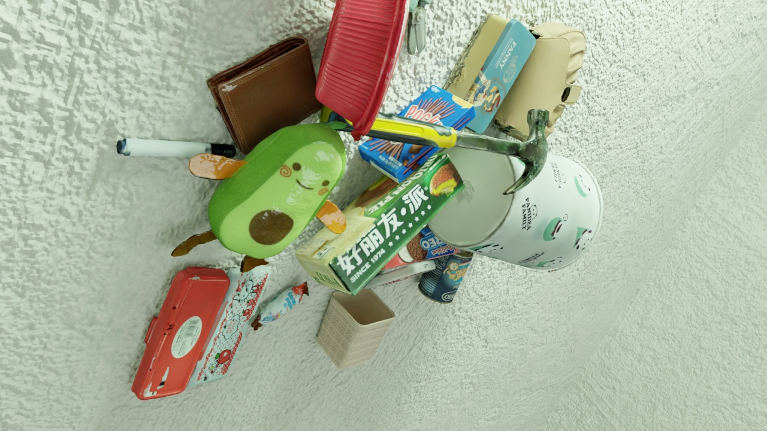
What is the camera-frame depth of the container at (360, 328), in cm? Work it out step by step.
Opposite edges: (344, 293), (344, 368)
Actual size across the view ~ 13.1 cm
Size in the image = 368 - 293 = 75 px
Focal length ~ 550 px
Depth = focal length * actual size / size in the image = 550 * 13.1 / 75 = 96.1 cm
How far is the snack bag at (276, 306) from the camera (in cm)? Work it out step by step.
Opposite edges: (252, 326), (307, 284)
Actual size across the view ~ 10.7 cm
Size in the image = sqrt((307 - 252)**2 + (326 - 284)**2) = 69 px
Depth = focal length * actual size / size in the image = 550 * 10.7 / 69 = 85.3 cm
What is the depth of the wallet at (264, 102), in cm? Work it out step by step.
Opposite edges: (220, 114), (314, 66)
Actual size across the view ~ 12.1 cm
Size in the image = sqrt((314 - 220)**2 + (114 - 66)**2) = 106 px
Depth = focal length * actual size / size in the image = 550 * 12.1 / 106 = 62.8 cm
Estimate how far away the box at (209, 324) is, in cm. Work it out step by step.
Opposite edges: (267, 266), (137, 397)
Actual size across the view ~ 25.4 cm
Size in the image = sqrt((267 - 137)**2 + (397 - 266)**2) = 185 px
Depth = focal length * actual size / size in the image = 550 * 25.4 / 185 = 75.5 cm
